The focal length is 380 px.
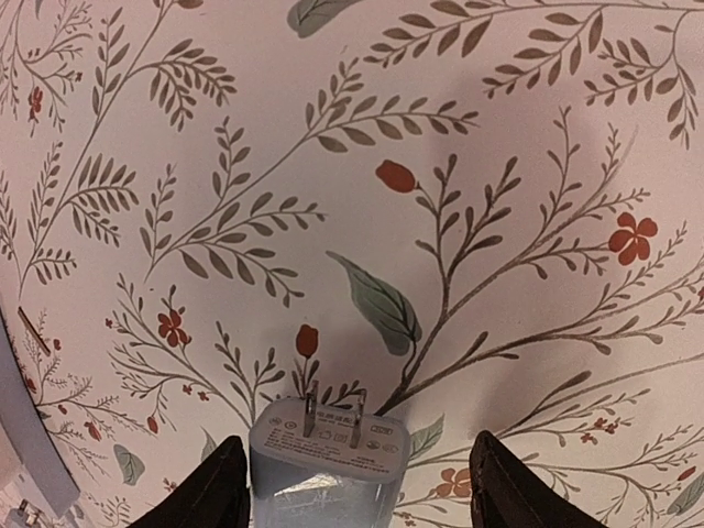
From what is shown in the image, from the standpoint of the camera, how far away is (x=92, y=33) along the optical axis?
95 millimetres

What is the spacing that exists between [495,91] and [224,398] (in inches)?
4.72

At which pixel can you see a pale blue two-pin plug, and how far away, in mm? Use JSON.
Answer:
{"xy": [325, 462], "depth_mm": 82}

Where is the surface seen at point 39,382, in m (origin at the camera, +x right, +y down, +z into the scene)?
(-0.169, 0.065, 0.145)

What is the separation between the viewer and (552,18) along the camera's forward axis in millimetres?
70

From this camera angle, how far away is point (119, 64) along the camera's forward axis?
9.5 centimetres

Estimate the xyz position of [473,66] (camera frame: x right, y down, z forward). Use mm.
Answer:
(28, -46, 78)

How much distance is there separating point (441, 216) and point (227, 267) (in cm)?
6.0

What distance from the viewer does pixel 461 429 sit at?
99mm

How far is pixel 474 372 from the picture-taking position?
0.094 metres

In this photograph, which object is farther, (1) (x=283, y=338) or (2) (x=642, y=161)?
(1) (x=283, y=338)

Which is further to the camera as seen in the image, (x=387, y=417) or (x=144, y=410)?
(x=144, y=410)

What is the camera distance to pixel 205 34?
0.088 meters

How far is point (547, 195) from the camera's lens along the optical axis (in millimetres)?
81

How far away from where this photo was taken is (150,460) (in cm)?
13.4

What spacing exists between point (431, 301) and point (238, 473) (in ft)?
0.222

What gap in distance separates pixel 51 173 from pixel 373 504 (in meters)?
0.160

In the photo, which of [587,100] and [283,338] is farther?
[283,338]
